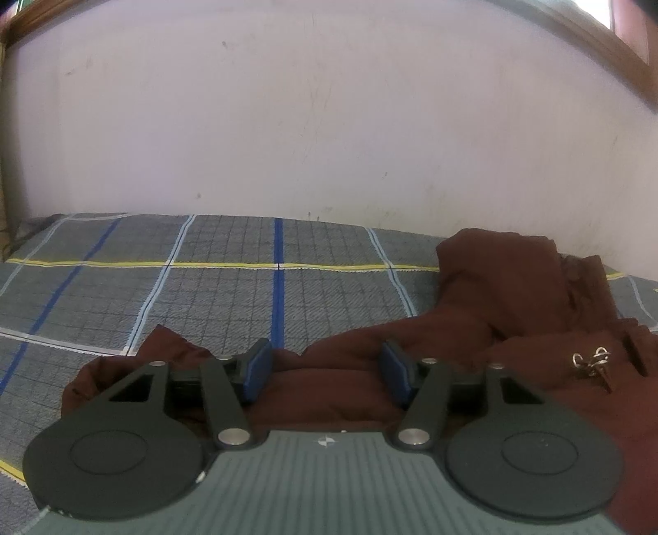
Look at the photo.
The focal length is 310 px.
* **the spot at pixel <65, 300> vs the spot at pixel <141, 62> farther:** the spot at pixel <141, 62>
* **the spot at pixel <236, 248> rearward offset from the spot at pixel <129, 403>:** 0.224m
* **the spot at pixel <191, 296> depth estimate:** 0.219m
* **spatial distance the spot at pixel <65, 300> to the spot at pixel <555, 129>:** 0.595m
